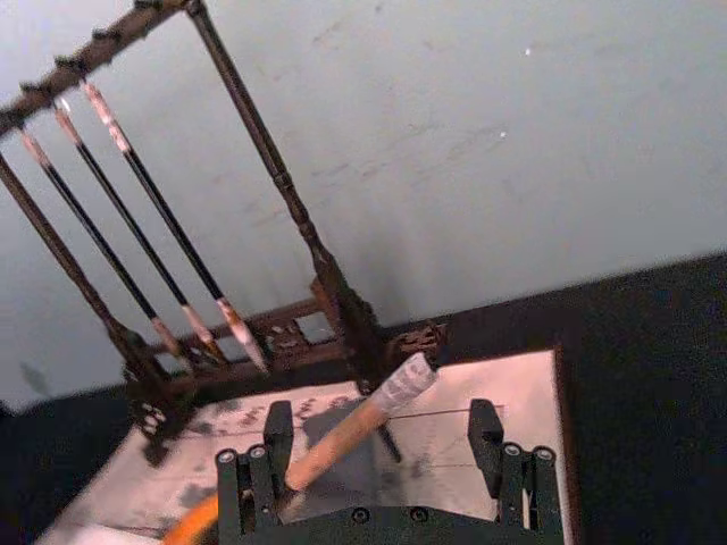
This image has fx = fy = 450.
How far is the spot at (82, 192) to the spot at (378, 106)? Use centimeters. 39.1 centimeters
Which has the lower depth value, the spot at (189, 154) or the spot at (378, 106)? The spot at (378, 106)
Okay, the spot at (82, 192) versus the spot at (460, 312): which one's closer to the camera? The spot at (460, 312)
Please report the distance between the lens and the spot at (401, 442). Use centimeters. 33.1 centimeters
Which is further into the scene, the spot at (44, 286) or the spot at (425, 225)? The spot at (44, 286)
